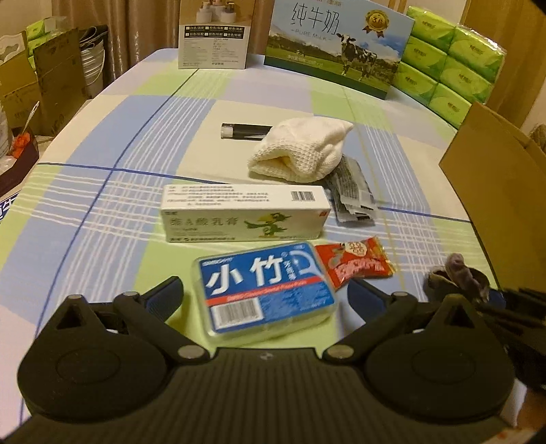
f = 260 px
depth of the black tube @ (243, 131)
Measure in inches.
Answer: around 11.4 in
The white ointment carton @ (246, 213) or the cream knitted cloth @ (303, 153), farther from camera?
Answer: the cream knitted cloth
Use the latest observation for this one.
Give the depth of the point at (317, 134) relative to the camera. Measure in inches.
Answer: around 8.9 in
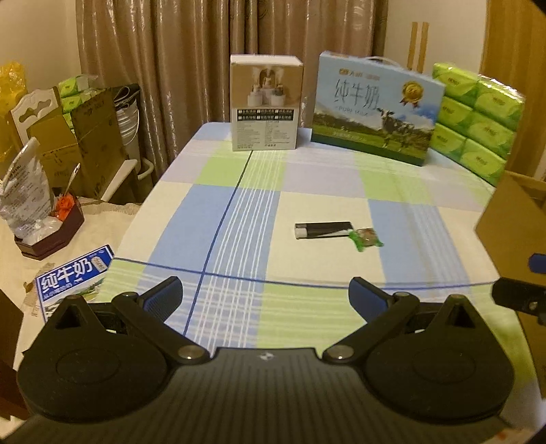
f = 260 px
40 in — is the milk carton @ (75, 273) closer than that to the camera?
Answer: yes
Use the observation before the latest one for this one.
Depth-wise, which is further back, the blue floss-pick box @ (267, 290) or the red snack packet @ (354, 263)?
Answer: the red snack packet
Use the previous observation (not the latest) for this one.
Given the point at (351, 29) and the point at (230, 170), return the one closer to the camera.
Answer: the point at (230, 170)
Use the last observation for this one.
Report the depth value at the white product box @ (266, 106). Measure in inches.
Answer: around 18.0 in
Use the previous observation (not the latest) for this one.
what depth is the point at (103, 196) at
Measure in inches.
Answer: around 8.3 in
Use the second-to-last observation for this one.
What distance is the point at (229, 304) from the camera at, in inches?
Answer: around 5.4 in
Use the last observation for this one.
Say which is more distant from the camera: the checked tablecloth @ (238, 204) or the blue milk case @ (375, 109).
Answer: the blue milk case
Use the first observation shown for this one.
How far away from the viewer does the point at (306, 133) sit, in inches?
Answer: around 8.9 in
